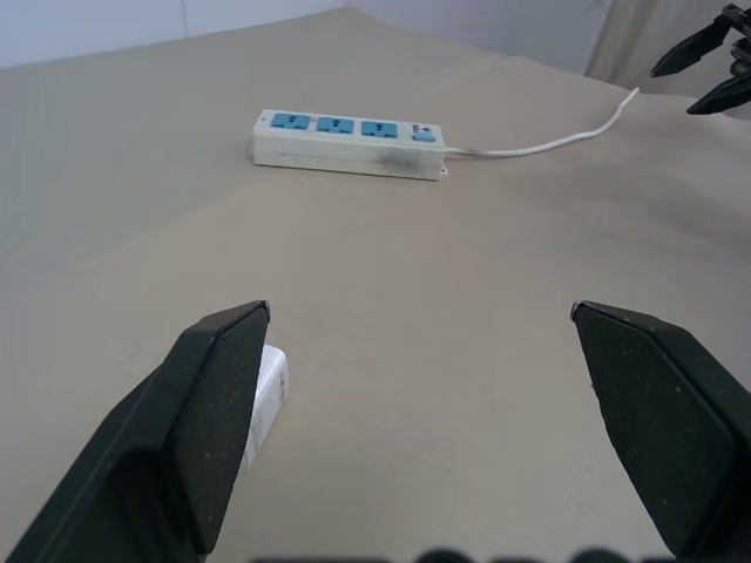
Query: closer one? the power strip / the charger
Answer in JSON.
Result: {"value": "charger"}
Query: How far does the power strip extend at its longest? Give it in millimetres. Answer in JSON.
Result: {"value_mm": 168}
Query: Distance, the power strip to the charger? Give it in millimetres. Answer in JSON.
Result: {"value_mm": 260}
